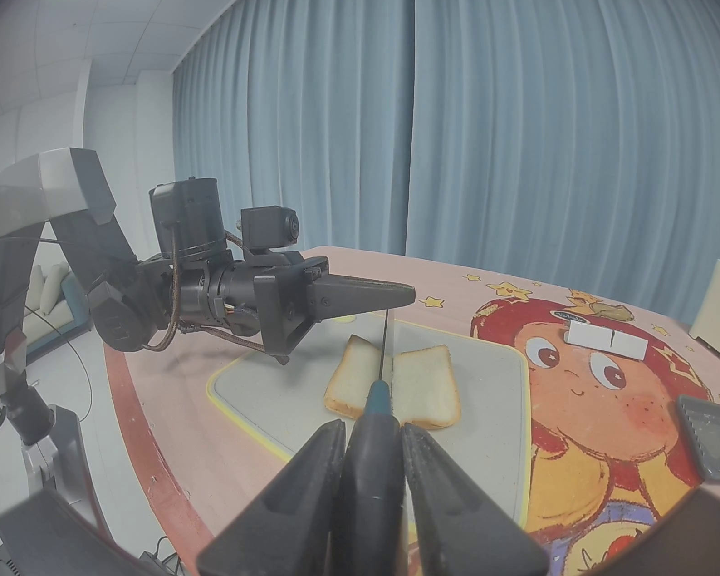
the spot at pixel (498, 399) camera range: 158 millimeters
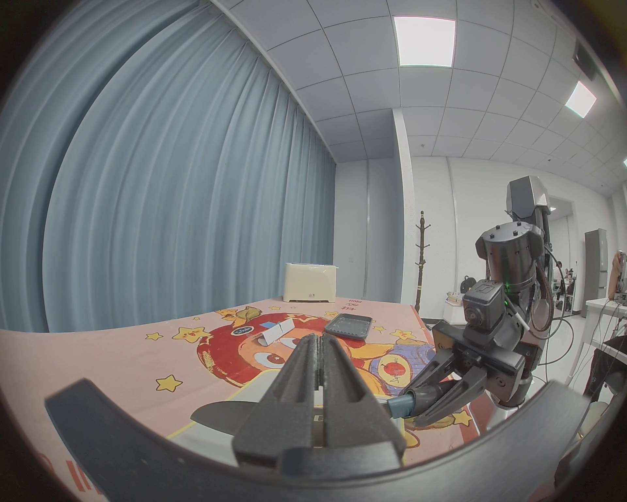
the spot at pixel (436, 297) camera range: 2208 millimeters
